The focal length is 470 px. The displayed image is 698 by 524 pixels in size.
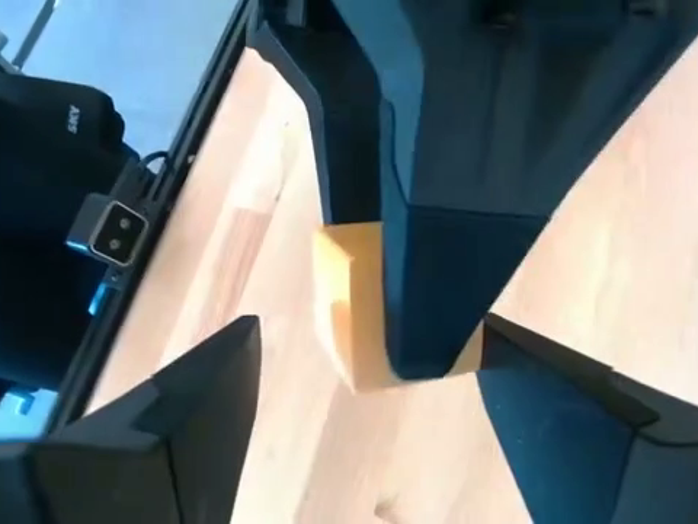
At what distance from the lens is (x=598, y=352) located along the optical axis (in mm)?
289

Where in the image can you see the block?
(349,297)

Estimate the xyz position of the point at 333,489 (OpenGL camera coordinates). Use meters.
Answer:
(-0.010, -0.144, -0.298)

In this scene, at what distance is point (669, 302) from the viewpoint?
28.9 cm

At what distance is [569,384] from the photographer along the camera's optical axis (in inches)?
2.94

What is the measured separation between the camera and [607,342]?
0.949 ft

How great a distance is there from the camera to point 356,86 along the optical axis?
11.8 cm

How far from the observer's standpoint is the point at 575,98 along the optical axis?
62mm

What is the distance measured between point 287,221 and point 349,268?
281 mm

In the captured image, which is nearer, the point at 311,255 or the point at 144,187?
the point at 311,255

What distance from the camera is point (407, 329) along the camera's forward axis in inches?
3.47

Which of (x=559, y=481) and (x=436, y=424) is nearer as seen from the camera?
(x=559, y=481)

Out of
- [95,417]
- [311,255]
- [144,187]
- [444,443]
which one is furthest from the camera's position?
[144,187]

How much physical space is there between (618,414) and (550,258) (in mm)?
265

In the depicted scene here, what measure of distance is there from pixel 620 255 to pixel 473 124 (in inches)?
11.16

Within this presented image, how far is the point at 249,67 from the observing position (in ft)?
1.420

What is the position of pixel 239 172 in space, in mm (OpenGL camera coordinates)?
(-94, 76, -397)

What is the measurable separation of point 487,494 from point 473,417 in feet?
0.142
